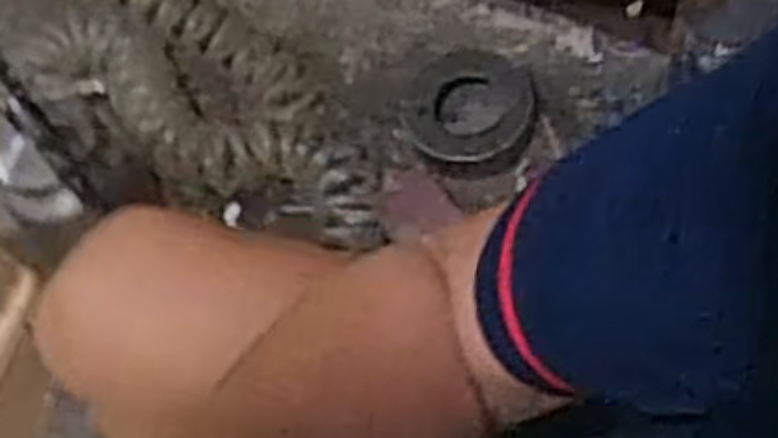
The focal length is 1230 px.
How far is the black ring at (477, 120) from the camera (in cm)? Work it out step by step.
Endpoints: (399, 113), (538, 113)
Actual size ≈ 11.8 cm
Size in the image = 538 − 399 = 139 px
Distance from the camera = focal length × actual size / size in the image = 1230 × 11.8 / 139 = 104.4 cm
